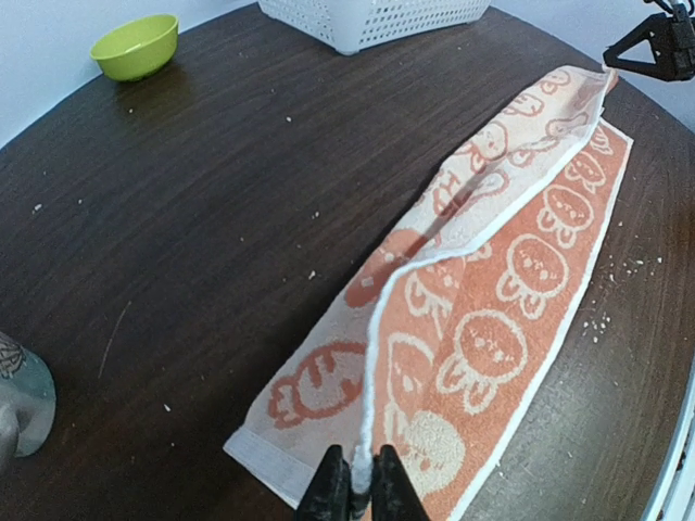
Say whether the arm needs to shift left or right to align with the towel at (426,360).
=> Right.
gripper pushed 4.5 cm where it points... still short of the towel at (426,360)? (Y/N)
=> Y.
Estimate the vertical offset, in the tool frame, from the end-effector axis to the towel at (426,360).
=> Down 4.2 cm.
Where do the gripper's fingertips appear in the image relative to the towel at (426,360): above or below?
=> Below.
